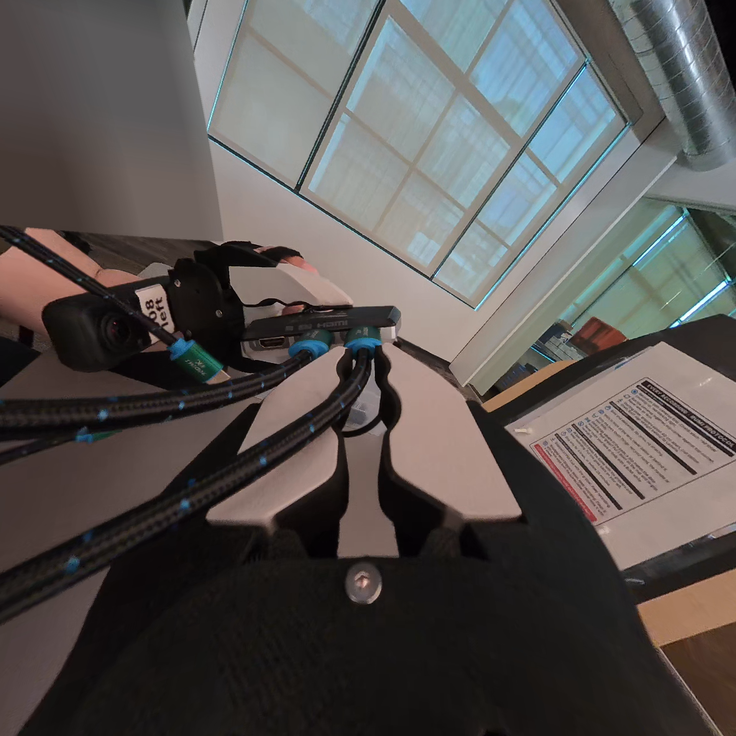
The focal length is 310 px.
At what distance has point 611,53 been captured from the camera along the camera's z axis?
2415 mm

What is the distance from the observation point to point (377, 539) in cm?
43.9

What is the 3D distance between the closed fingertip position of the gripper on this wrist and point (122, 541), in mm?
107

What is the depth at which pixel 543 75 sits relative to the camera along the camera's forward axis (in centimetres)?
248.2

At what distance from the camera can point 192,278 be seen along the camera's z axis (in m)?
0.230

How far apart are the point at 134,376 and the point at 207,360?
311 millimetres

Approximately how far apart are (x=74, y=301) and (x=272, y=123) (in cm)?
285.9

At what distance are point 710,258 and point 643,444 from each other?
5432 millimetres

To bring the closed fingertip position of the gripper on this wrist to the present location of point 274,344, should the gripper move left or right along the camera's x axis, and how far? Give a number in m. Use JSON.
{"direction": "left", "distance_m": 0.058}

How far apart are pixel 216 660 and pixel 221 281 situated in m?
0.231

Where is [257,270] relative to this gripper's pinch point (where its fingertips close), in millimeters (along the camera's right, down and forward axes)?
(-75, -59, 67)

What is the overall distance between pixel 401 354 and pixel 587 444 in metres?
0.431

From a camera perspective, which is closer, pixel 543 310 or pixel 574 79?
pixel 574 79

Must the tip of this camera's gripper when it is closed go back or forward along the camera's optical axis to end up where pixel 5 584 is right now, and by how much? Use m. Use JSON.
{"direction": "back", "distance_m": 0.101}

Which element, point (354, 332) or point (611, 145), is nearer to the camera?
point (354, 332)

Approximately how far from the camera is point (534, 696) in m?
0.039

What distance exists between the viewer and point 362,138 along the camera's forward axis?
2488mm

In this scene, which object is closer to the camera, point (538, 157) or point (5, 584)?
point (5, 584)

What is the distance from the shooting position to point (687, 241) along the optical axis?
142.93 inches

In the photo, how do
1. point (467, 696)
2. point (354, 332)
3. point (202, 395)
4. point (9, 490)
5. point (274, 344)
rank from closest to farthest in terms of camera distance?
point (467, 696), point (202, 395), point (354, 332), point (274, 344), point (9, 490)

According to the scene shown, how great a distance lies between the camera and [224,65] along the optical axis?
2.065 metres

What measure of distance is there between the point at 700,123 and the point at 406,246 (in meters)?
2.207

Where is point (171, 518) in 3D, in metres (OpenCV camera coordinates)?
(-0.039, 0.030, 0.061)

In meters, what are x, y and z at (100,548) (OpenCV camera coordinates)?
(-0.043, 0.029, 0.050)

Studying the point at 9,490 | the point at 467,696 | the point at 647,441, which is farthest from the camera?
the point at 647,441

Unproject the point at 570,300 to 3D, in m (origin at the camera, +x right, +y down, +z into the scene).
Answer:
(2.141, -0.709, 3.256)

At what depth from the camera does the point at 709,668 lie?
166.5 cm
